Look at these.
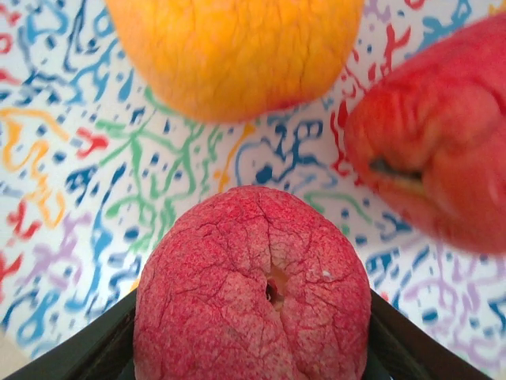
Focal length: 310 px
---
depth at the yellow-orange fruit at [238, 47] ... 6 cm.
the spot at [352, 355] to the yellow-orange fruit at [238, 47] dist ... 7 cm.
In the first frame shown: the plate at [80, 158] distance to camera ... 12 cm.
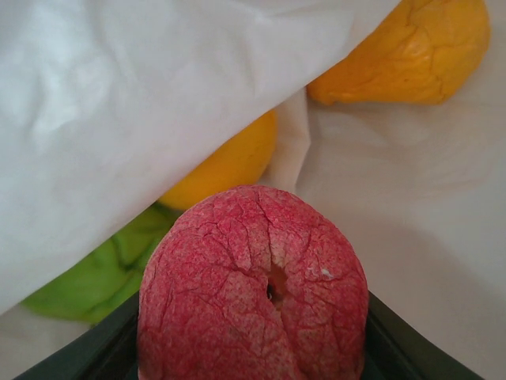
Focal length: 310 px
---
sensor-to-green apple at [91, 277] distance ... 12 cm.
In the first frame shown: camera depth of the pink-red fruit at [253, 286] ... 7 cm.
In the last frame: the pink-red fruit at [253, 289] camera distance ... 7 cm.
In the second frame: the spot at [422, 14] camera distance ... 13 cm.
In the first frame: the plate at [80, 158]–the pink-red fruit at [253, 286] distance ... 9 cm.
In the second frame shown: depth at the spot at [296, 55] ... 9 cm.
